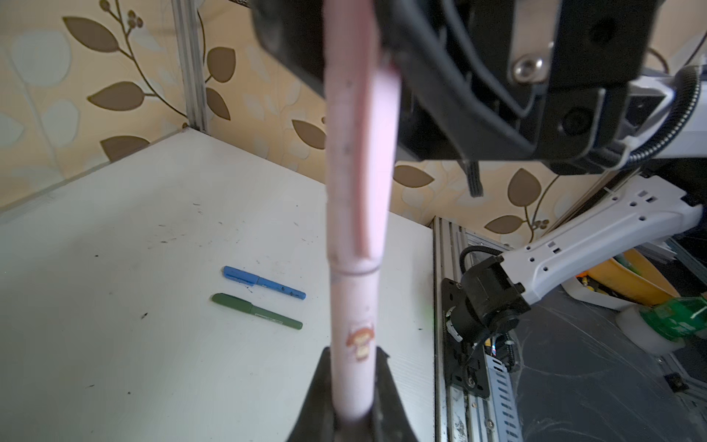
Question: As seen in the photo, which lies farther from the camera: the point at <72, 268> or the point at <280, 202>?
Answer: the point at <280, 202>

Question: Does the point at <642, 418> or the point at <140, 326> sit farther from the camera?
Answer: the point at <642, 418>

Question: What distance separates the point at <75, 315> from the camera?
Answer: 310 mm

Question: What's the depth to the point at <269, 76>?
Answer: 612 mm

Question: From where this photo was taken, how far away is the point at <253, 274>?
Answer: 419 mm

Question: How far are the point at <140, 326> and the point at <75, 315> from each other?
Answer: 76 mm

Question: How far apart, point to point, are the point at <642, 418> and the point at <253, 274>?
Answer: 716 mm

